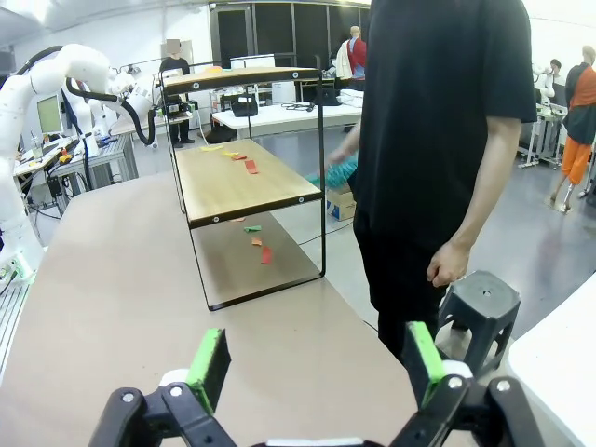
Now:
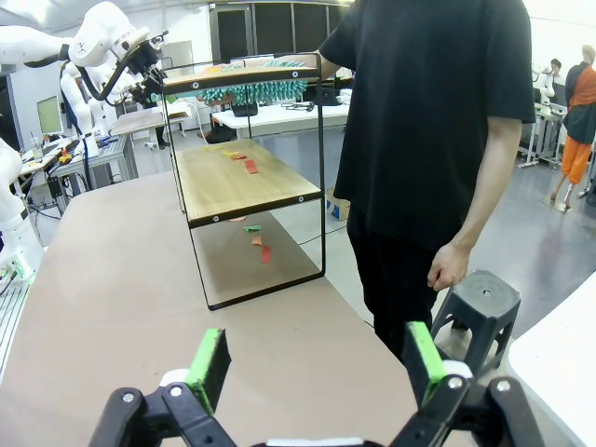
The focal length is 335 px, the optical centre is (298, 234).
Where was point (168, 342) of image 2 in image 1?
[168, 342]
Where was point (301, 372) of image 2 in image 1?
[301, 372]
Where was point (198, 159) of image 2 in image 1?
[199, 160]
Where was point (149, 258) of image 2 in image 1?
[149, 258]
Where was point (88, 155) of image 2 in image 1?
[88, 155]
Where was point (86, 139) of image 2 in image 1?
[86, 138]
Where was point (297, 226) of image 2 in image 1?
[297, 227]
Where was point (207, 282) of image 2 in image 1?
[207, 283]
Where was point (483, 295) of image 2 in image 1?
[483, 296]
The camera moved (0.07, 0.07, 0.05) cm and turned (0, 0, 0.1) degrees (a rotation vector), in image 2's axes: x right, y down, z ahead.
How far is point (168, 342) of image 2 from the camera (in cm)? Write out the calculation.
In image 1: (168, 342)
Lens distortion: too large to triangulate
Depth: about 46.1 cm
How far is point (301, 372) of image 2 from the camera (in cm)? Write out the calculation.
In image 1: (301, 372)
Lens distortion: too large to triangulate
Depth: about 41.1 cm
